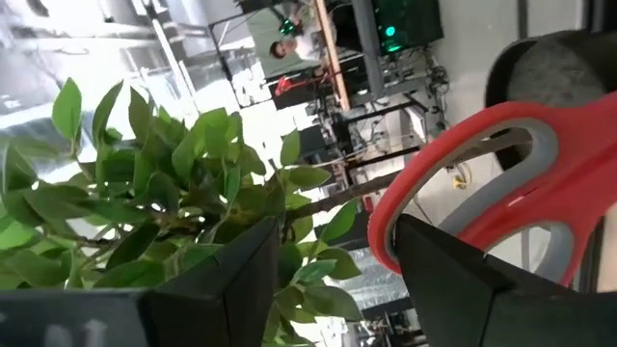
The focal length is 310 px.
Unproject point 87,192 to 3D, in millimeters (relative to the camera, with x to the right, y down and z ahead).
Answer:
(-114, 8, 158)

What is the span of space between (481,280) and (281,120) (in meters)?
3.65

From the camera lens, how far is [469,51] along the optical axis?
2.00 metres

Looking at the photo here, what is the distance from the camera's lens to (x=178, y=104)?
3.77m

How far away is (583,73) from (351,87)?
2.86 m

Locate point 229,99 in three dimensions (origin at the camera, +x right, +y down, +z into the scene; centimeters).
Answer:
(-95.7, -91.2, 370.5)

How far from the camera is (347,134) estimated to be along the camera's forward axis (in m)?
3.48

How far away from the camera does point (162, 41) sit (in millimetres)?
3586

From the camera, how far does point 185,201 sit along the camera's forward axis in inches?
6.83

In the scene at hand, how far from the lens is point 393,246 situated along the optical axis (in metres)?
0.10

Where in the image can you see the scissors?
(501, 154)

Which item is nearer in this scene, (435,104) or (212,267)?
(212,267)

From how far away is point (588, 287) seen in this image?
1.074 feet

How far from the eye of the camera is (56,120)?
0.569 ft

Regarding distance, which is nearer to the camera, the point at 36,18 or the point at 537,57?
the point at 537,57

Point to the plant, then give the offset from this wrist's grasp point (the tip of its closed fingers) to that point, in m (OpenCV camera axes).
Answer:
(145, 173), offset (-0.098, -0.020, 0.056)

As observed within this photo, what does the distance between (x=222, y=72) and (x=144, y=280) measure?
12.521 feet

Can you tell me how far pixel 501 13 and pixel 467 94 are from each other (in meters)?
0.70
